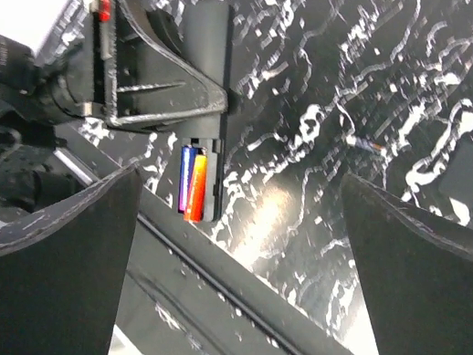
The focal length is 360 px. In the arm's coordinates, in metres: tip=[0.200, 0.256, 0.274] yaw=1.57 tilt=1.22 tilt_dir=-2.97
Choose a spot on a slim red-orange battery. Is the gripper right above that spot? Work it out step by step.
Slim red-orange battery: pixel (194, 209)
Going straight down, the gripper lands at: (346, 228)
Offset right in the picture ≈ -0.062 m
Offset up in the picture ≈ 0.002 m
Picture right, in the arm's axes = (cos(yaw), sin(yaw)) = (cos(1.57), sin(1.57)) = (0.001, 1.000)
Picture up, in the arm's axes = (-sin(yaw), cos(yaw)) = (-1.000, 0.001)
Move = offset right × picture right + offset up × picture up = -0.062 × (0.001, 1.000) + 0.002 × (-1.000, 0.001) = (-0.002, -0.062) m
Goal = tip + move = (0.200, 0.256) + (-0.002, -0.062) = (0.198, 0.194) m
Distance to move = √((-0.002)² + (-0.062)²) = 0.062 m
Lined up (within 0.02 m)? 0.062 ≥ 0.02, so no
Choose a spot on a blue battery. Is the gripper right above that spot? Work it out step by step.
Blue battery: pixel (188, 151)
Going straight down, the gripper lands at: (346, 228)
Offset right in the picture ≈ -0.066 m
Offset up in the picture ≈ 0.040 m
Picture right, in the arm's axes = (cos(yaw), sin(yaw)) = (cos(1.57), sin(1.57)) = (0.001, 1.000)
Picture up, in the arm's axes = (-sin(yaw), cos(yaw)) = (-1.000, 0.001)
Move = offset right × picture right + offset up × picture up = -0.066 × (0.001, 1.000) + 0.040 × (-1.000, 0.001) = (-0.040, -0.066) m
Goal = tip + move = (0.200, 0.256) + (-0.040, -0.066) = (0.160, 0.190) m
Distance to move = √((-0.040)² + (-0.066)²) = 0.077 m
Lined up (within 0.02 m)? 0.077 ≥ 0.02, so no
